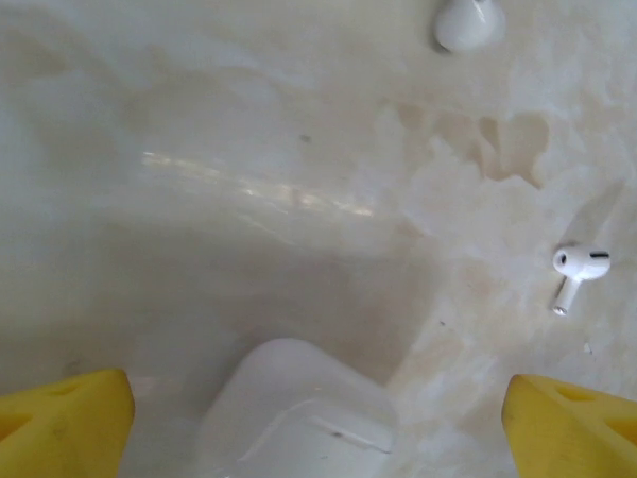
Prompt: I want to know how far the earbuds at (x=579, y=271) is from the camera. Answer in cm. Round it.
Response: 18 cm

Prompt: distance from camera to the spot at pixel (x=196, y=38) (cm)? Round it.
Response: 9 cm

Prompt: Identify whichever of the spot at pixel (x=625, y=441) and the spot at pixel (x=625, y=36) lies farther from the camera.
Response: the spot at pixel (x=625, y=36)

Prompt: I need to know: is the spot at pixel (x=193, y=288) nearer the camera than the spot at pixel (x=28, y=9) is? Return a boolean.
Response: false

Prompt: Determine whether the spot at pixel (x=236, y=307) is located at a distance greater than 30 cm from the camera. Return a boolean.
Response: false

